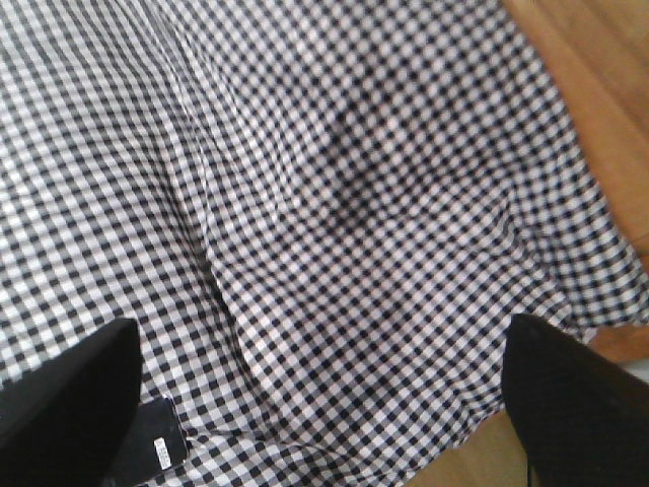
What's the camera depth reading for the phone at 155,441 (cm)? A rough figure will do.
55

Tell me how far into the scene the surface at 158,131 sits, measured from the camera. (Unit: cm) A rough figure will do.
72

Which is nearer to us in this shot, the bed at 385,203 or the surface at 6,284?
surface at 6,284

